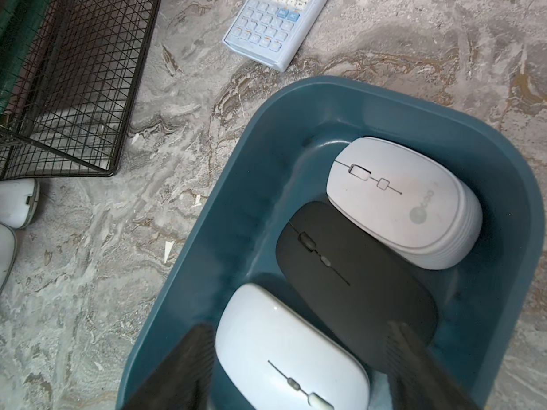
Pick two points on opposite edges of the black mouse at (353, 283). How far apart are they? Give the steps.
Real size ≈ 6.1 cm
Endpoints: (318, 316), (391, 250)
Apparent size = sqrt((391 - 318)^2 + (316 - 250)^2) = 98 px
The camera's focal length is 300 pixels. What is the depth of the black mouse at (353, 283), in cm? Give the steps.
Distance from the camera = focal length * real size / apparent size = 300 * 6.1 / 98 = 18.7 cm
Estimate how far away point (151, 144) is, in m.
0.319
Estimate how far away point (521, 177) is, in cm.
13.3
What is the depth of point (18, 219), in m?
0.336
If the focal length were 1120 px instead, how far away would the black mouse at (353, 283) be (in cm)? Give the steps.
Distance from the camera = focal length * real size / apparent size = 1120 * 6.1 / 98 = 69.7 cm
